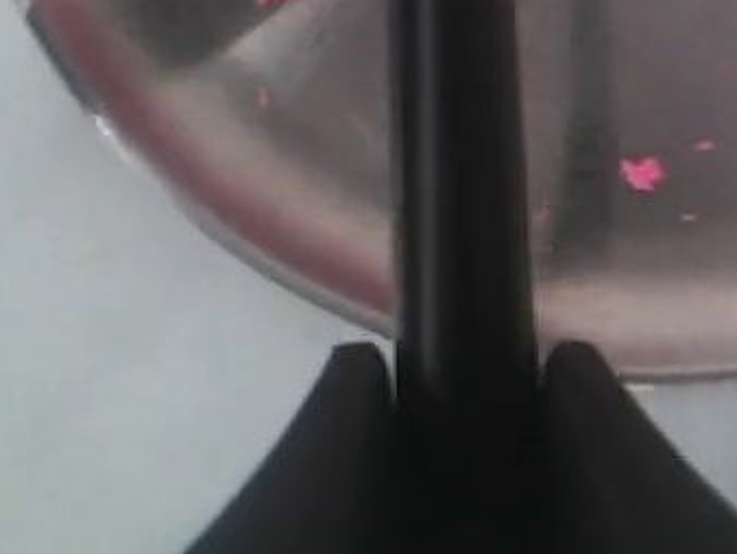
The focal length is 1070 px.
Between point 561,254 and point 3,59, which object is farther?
point 3,59

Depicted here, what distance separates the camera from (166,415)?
0.225 meters

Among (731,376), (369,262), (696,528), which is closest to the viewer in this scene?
(696,528)

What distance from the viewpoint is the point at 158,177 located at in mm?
211

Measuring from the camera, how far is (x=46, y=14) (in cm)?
21.8

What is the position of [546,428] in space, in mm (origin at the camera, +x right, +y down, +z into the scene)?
(16, 14, 99)

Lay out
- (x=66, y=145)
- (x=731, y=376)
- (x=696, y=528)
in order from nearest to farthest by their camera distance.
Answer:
(x=696, y=528)
(x=731, y=376)
(x=66, y=145)

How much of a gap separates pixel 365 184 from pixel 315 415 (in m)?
0.110

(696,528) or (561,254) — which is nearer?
(696,528)

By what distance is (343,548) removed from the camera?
0.275ft

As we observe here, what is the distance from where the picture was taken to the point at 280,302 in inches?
8.57

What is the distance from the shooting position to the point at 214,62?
21.5cm

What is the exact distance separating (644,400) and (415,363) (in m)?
0.101

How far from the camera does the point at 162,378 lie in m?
0.225

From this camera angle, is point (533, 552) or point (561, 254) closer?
point (533, 552)

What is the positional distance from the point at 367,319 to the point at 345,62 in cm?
5.1

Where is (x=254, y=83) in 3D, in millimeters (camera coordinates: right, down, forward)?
(-23, -38, 214)

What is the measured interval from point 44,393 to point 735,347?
0.140 metres

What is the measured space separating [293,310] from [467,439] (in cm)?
11.9

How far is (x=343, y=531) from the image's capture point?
0.086m

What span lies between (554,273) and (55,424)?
0.358ft

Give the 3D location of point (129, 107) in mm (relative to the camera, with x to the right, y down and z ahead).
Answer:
(-47, -34, 215)

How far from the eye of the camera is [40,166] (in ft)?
0.759
